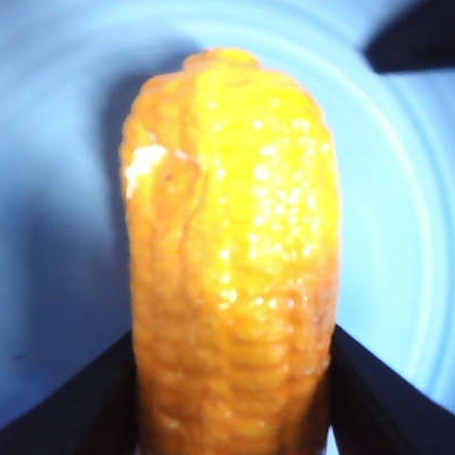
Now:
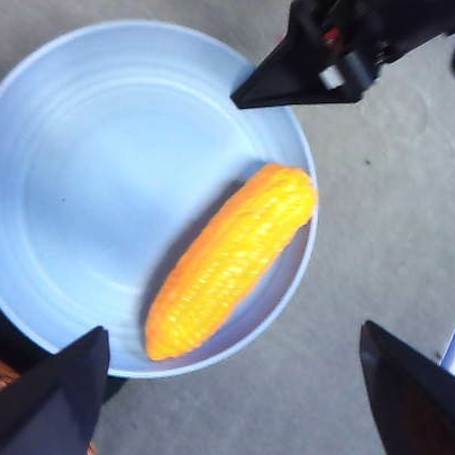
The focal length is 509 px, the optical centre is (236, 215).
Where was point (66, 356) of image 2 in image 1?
on the gripper
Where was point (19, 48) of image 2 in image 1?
out of view
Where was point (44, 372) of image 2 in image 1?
on the gripper
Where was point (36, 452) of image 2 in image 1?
on the gripper
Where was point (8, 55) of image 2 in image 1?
out of view
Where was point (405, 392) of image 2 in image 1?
on the gripper
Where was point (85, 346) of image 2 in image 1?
on the gripper
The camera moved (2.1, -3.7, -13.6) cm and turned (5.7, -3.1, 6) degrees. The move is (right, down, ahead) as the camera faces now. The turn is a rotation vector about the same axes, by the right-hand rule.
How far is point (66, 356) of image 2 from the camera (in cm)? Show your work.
Same point in image 1: it moves with the camera, so can't triangulate
Estimated depth ≈ 10.3 cm
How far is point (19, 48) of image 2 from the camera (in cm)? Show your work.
Same point in image 1: out of view, so can't triangulate
Estimated depth ≈ 40.7 cm
